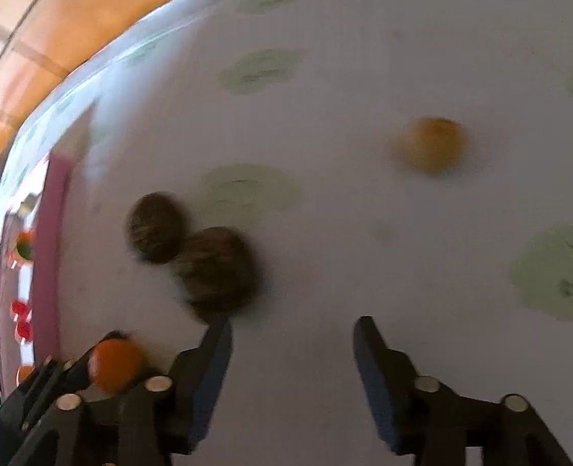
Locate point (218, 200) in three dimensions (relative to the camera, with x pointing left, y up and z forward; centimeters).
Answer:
(4.1, 2.0, 18.6)

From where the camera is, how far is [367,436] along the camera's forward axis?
11.7 cm

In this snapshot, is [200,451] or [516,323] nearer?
[516,323]

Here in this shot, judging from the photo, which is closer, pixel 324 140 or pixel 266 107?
pixel 324 140

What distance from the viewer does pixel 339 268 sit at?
14.5cm

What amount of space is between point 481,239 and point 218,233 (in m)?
0.127

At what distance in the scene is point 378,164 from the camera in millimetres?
150

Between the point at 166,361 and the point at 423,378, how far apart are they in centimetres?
15.1

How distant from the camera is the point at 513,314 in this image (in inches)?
4.18

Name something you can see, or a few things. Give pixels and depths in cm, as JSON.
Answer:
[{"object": "small tan fruit", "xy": [427, 143], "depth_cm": 12.4}]

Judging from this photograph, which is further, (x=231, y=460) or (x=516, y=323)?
(x=231, y=460)

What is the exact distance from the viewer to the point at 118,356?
0.160 m

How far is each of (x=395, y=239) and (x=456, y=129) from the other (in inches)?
2.26

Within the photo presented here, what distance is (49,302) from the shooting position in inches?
9.14

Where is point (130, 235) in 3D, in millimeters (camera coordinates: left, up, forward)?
(97, -1, 179)

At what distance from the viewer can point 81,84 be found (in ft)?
1.206

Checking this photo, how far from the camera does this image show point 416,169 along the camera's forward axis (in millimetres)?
141

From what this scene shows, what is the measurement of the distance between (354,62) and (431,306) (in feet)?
0.482
